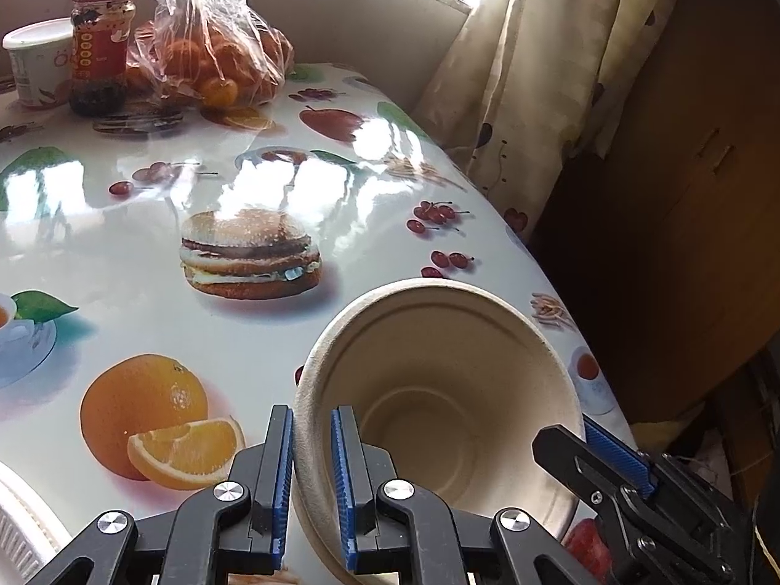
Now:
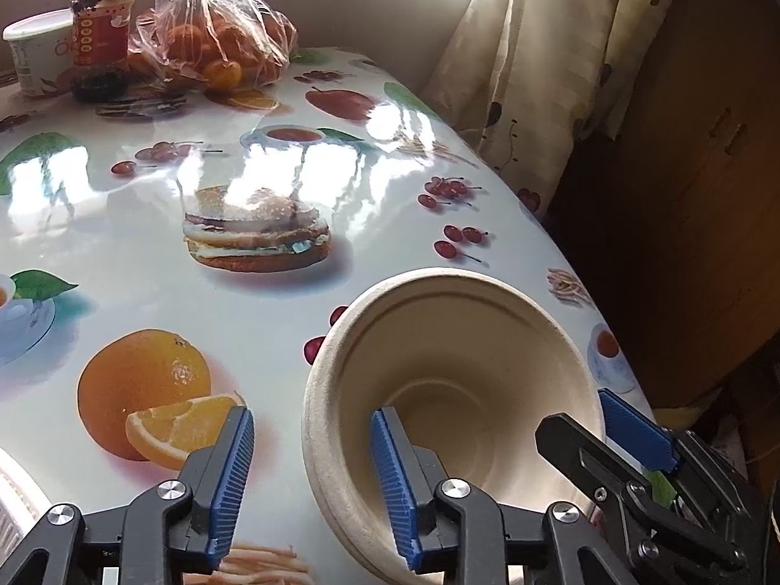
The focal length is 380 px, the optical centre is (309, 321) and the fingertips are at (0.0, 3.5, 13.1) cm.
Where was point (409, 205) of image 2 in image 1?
[396, 226]
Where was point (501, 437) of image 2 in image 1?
[485, 446]
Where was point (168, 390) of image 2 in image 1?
[168, 413]
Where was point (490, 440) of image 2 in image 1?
[473, 448]
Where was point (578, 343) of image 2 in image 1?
[561, 356]
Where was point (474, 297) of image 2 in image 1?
[458, 307]
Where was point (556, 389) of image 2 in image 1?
[540, 399]
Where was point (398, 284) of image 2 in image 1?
[384, 295]
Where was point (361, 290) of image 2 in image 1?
[347, 302]
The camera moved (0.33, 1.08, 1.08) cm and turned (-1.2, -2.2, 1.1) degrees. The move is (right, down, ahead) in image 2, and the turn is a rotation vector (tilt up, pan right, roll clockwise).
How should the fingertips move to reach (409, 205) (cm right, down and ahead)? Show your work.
In image 1: (396, 226)
Lens distortion: too large to triangulate
Estimated depth ≈ 29.1 cm
Right of the camera ≈ 8.2 cm
Down from the camera ≈ -9.4 cm
Offset = (right, down, depth) - fingertips = (8.2, -9.4, 29.1) - (0.0, 3.5, 13.1) = (8.2, -12.9, 16.0) cm
Between the fingers? no
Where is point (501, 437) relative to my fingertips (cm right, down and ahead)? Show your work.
In image 1: (485, 446)
Lens distortion: too large to triangulate
Estimated depth ≈ 15.9 cm
Right of the camera ≈ 9.2 cm
Down from the camera ≈ 5.6 cm
Offset = (right, down, depth) - fingertips = (9.2, 5.6, 15.9) - (0.0, 3.5, 13.1) = (9.2, 2.1, 2.8) cm
Between the fingers? no
